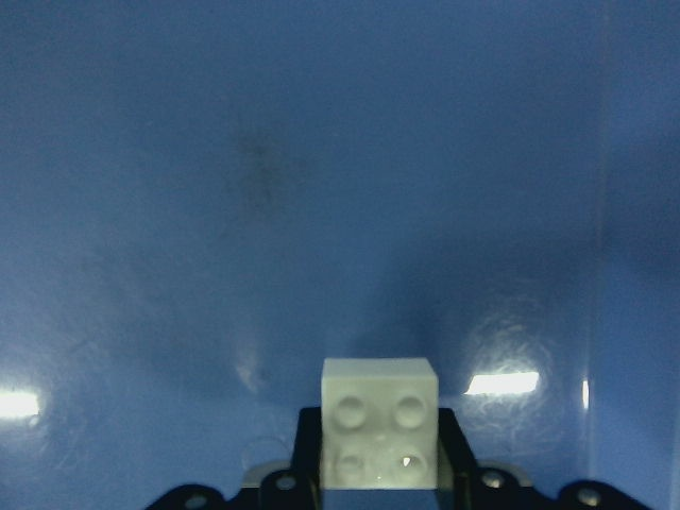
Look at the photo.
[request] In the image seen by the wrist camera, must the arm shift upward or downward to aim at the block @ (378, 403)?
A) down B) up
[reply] B)
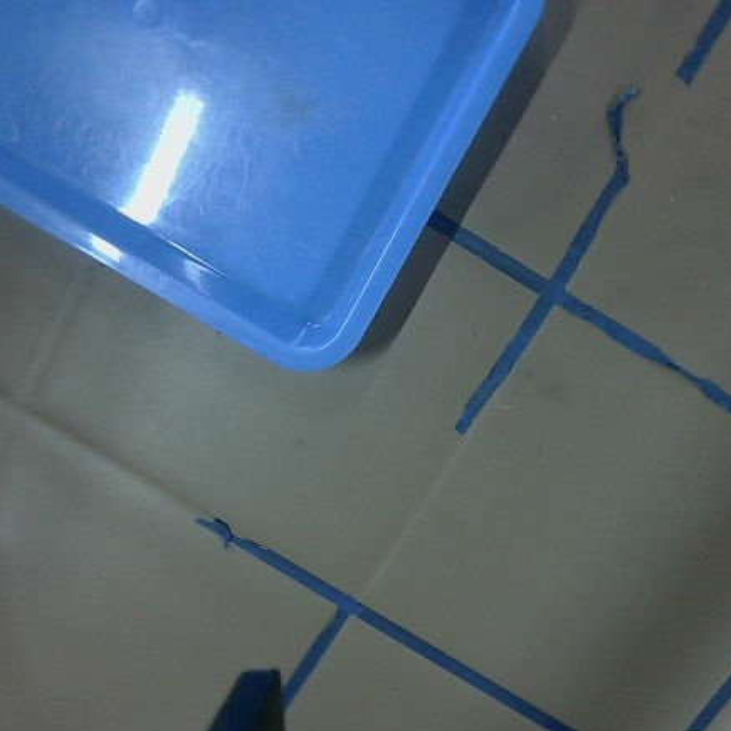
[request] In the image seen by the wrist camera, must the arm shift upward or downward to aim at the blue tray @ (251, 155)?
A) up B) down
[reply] A)
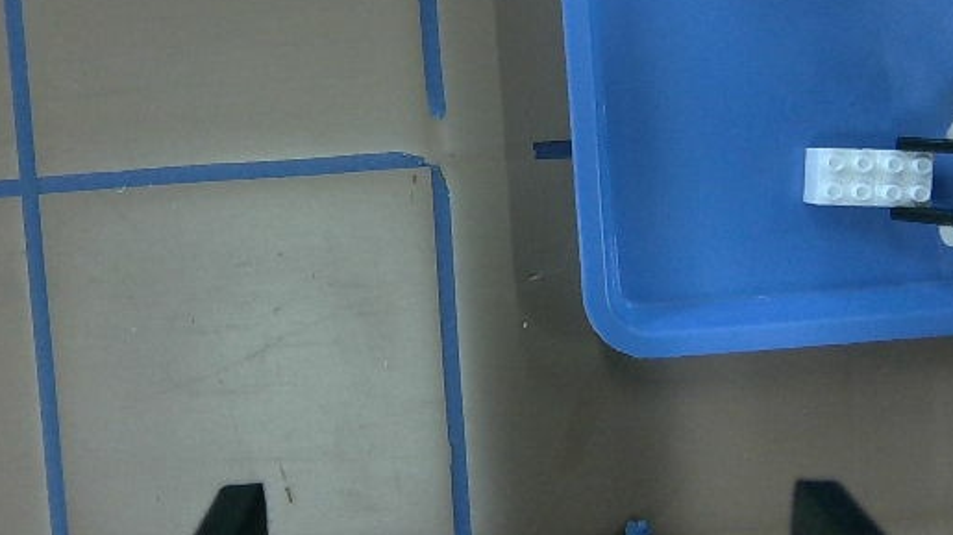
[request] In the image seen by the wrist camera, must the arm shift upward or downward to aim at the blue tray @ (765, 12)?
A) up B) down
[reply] A)
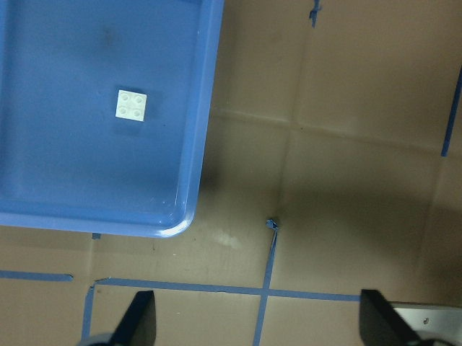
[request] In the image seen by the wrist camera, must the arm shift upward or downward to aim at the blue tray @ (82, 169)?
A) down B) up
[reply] B)
